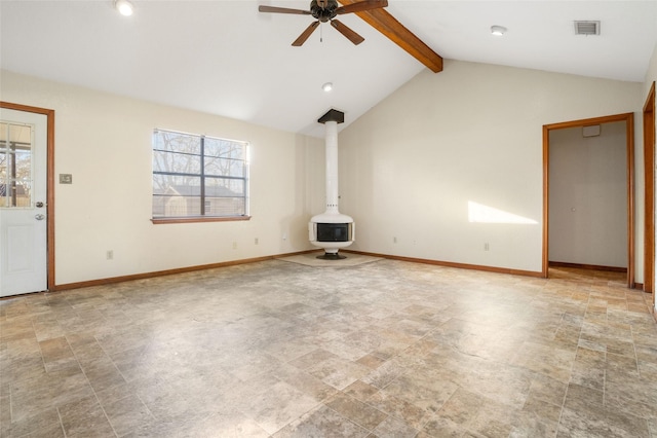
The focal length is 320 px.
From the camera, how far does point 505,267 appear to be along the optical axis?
500cm

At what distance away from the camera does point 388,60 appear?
532 cm

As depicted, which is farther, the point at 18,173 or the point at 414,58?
the point at 414,58

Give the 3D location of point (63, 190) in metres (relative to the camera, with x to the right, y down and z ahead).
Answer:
(-3.27, -0.35, 3.92)

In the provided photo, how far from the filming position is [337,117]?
20.3 feet

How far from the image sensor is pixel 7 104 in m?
3.57

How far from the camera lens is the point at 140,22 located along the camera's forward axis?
134 inches

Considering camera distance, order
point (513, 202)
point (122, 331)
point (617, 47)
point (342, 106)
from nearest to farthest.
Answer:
point (122, 331), point (617, 47), point (513, 202), point (342, 106)

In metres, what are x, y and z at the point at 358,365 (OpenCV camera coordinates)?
(0.20, 0.96, 2.08)

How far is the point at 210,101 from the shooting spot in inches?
195

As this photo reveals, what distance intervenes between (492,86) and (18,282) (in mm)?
6924

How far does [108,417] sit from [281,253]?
4989mm

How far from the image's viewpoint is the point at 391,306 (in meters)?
3.31

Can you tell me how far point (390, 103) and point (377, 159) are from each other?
3.71 feet

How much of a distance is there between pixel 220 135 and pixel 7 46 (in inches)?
104

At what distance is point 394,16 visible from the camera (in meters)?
4.21

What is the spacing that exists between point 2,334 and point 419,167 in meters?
5.82

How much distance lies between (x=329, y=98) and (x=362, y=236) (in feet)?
9.53

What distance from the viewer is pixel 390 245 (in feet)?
21.0

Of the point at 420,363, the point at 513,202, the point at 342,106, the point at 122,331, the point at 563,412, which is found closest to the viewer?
the point at 563,412

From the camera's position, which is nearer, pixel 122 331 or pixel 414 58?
pixel 122 331

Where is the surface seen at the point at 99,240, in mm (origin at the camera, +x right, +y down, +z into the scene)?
(-3030, 278, 4195)

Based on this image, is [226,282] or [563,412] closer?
[563,412]
